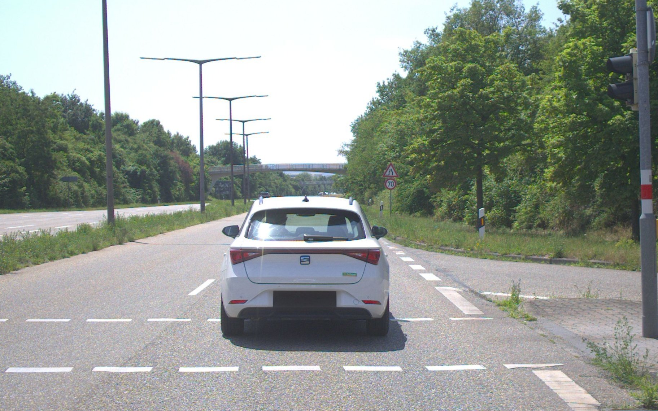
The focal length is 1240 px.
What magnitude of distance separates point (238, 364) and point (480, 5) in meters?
68.2

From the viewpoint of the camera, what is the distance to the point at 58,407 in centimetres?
855

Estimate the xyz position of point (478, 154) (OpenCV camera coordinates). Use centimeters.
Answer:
(512, -172, 4250)

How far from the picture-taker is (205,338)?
40.8 feet

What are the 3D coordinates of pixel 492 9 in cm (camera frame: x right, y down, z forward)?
(1003, -1195, 7580)

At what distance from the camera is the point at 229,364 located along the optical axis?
35.4 ft

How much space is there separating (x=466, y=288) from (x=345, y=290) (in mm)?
7748

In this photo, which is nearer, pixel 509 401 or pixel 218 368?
pixel 509 401

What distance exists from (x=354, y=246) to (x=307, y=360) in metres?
1.21

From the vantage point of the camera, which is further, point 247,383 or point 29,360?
point 29,360

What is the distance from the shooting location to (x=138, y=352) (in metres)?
11.4

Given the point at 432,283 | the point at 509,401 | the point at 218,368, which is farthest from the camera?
the point at 432,283

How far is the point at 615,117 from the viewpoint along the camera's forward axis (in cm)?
3219

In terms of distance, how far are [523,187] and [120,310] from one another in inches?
1351

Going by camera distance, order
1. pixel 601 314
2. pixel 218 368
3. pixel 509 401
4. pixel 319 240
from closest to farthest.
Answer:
pixel 509 401, pixel 218 368, pixel 319 240, pixel 601 314

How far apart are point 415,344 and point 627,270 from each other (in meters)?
11.5

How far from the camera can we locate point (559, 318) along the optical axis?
14.5m

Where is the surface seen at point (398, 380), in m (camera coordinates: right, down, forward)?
(0.56, 1.40, 10.01)

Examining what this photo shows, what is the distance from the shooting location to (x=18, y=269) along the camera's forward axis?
22.4 m

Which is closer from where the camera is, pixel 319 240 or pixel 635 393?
pixel 635 393

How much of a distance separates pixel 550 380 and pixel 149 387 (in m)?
3.19

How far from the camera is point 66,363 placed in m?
10.7

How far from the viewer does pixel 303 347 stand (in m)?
11.7
